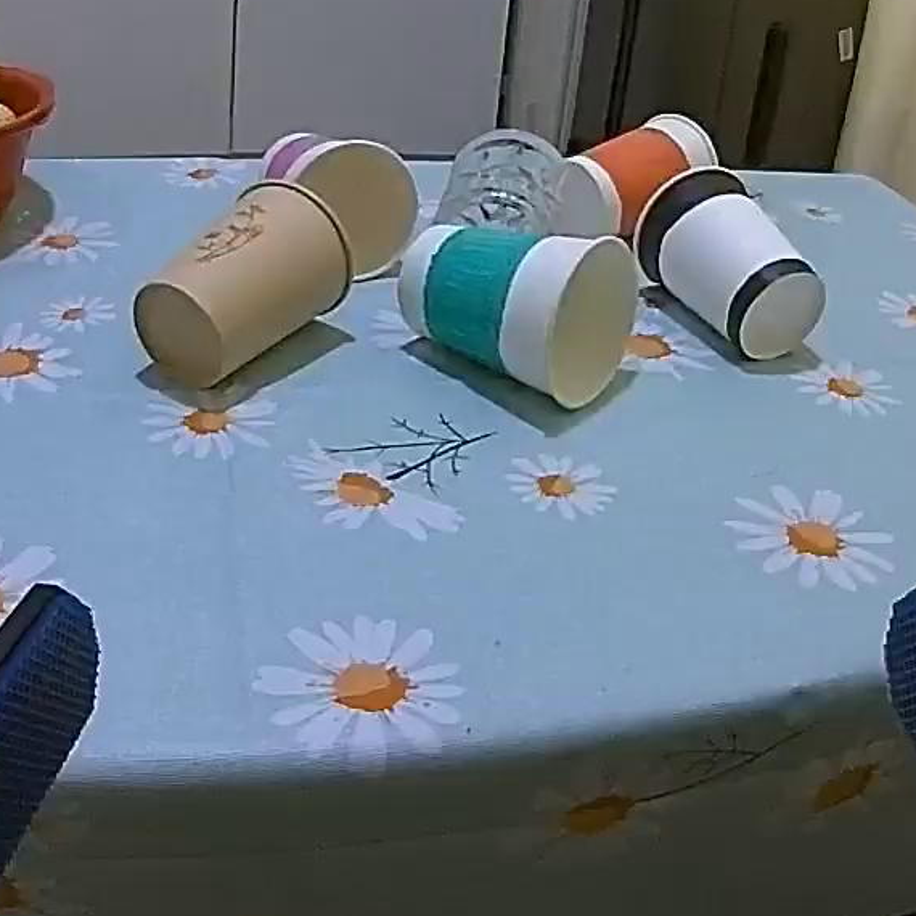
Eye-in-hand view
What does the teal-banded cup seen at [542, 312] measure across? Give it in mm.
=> approximately 61 mm
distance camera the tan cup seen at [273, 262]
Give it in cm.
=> approximately 42.1 cm
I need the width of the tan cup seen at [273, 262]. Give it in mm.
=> approximately 56 mm
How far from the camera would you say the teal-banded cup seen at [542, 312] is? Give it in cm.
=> approximately 40.4 cm
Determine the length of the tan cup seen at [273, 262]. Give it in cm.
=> approximately 10.3 cm
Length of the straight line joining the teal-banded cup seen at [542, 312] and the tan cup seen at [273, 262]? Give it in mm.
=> approximately 118 mm
